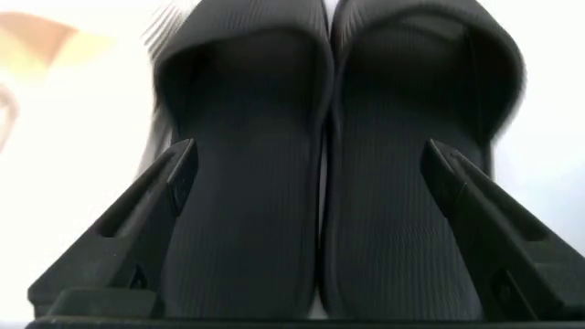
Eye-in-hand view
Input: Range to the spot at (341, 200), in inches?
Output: 7.6
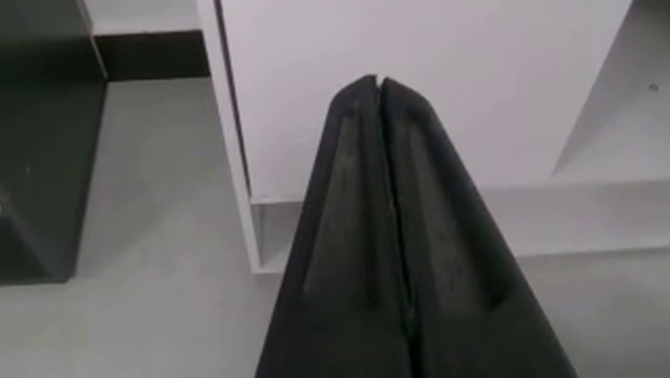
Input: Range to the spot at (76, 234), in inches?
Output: 25.7
